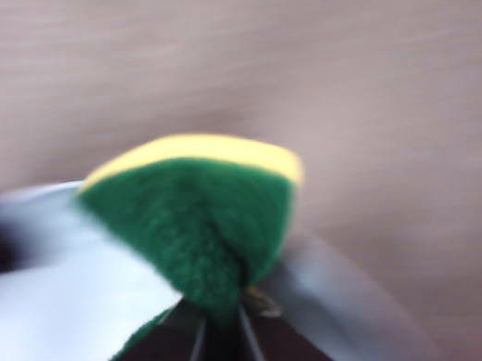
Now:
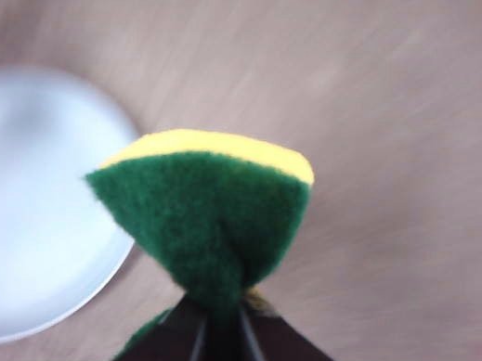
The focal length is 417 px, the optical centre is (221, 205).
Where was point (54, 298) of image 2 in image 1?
hidden
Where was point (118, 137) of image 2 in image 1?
hidden
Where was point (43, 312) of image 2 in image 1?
out of view
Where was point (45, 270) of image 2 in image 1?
hidden
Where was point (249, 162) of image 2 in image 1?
moved
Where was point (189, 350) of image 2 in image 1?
on the gripper
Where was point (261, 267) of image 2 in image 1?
on the gripper
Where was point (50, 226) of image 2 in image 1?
hidden
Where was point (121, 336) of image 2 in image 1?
out of view
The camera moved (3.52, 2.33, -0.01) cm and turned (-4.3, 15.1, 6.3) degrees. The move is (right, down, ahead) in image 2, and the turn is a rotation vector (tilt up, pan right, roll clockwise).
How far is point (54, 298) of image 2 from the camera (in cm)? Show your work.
Same point in image 1: hidden, so can't triangulate
Depth by eye ≈ 29.1 cm
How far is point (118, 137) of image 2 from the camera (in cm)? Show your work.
Same point in image 1: hidden, so can't triangulate
Depth by eye ≈ 31.7 cm
